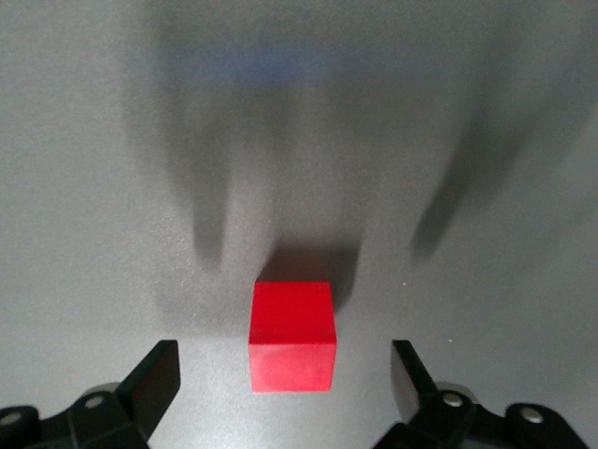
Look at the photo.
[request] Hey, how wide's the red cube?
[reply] about 3.5 centimeters
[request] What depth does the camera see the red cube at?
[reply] about 14.8 centimeters
